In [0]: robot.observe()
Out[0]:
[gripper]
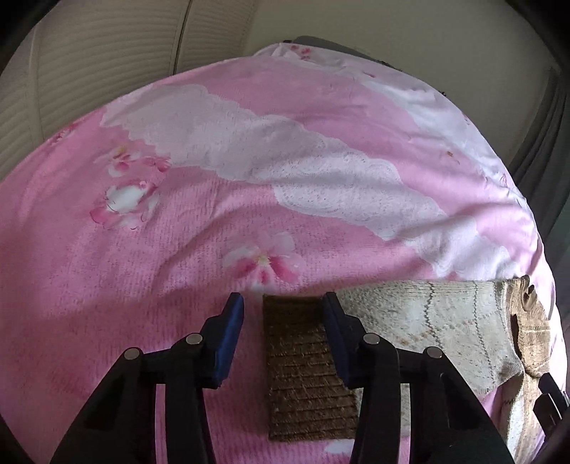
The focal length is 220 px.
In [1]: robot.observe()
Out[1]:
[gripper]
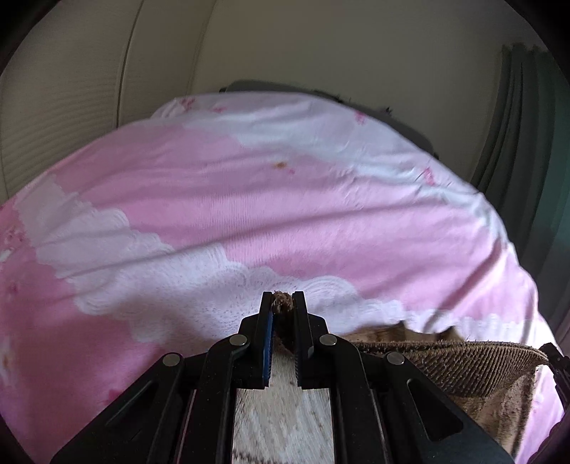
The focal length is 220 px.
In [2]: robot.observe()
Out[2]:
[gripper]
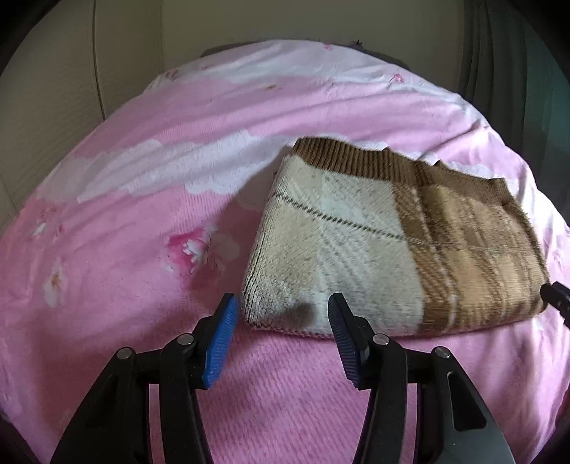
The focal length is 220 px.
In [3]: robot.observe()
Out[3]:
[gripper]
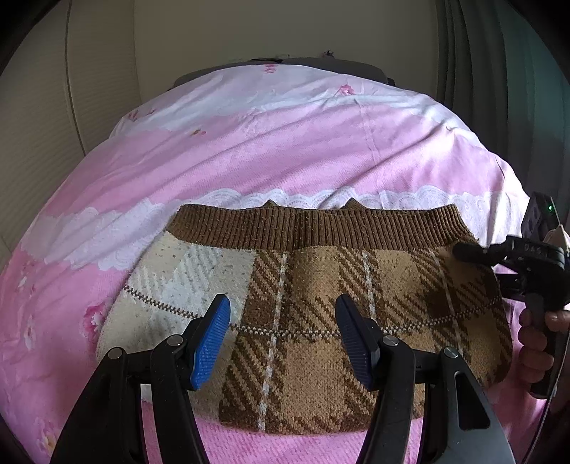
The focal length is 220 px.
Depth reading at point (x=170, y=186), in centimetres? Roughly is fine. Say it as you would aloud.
thirty-one centimetres
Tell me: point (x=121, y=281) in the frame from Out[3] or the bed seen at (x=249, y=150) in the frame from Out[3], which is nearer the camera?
point (x=121, y=281) in the frame from Out[3]
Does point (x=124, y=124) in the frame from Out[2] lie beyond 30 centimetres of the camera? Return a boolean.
true
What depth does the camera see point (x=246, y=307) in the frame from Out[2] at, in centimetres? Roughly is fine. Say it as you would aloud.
thirteen centimetres
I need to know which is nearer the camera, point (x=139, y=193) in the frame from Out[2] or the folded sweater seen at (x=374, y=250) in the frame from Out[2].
the folded sweater seen at (x=374, y=250) in the frame from Out[2]
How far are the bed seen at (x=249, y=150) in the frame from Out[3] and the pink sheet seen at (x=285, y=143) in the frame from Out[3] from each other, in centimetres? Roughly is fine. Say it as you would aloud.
six centimetres
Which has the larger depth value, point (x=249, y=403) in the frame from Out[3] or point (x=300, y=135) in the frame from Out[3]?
point (x=300, y=135) in the frame from Out[3]
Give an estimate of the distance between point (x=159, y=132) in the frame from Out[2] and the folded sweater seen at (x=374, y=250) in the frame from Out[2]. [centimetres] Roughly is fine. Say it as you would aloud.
thirty-eight centimetres
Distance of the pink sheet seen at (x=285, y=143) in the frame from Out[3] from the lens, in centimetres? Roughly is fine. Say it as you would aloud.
thirty-four centimetres
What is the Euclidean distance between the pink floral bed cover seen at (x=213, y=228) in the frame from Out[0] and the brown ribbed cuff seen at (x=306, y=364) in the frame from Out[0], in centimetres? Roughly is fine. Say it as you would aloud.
eleven centimetres
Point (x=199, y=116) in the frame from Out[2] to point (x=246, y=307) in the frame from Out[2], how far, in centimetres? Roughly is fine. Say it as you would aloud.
thirty-six centimetres
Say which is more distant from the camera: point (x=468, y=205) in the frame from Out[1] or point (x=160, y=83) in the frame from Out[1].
point (x=160, y=83) in the frame from Out[1]
